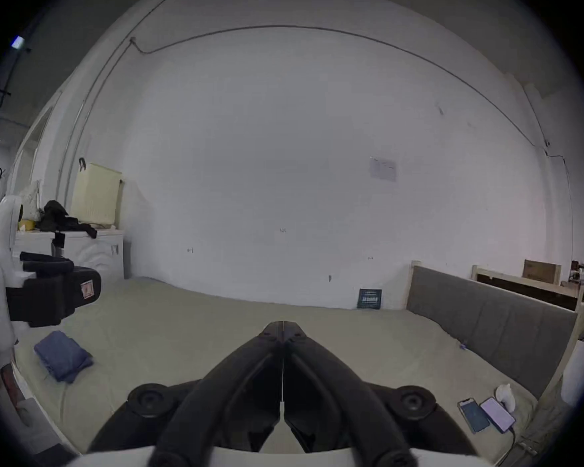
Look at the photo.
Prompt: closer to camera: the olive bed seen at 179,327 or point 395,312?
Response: I'd say the olive bed seen at 179,327.

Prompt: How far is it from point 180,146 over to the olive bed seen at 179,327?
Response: Around 127.6 centimetres, point to point.

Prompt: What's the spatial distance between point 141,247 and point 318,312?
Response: Looks like 141.5 centimetres.

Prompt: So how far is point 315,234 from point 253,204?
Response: About 44.4 centimetres, straight-line.

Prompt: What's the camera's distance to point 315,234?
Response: That's 119.1 centimetres.

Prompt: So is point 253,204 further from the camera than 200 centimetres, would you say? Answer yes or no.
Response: No.

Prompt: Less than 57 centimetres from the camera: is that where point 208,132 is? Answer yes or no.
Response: No.

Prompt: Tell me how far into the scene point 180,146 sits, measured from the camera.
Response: Somewhere near 120.1 centimetres.

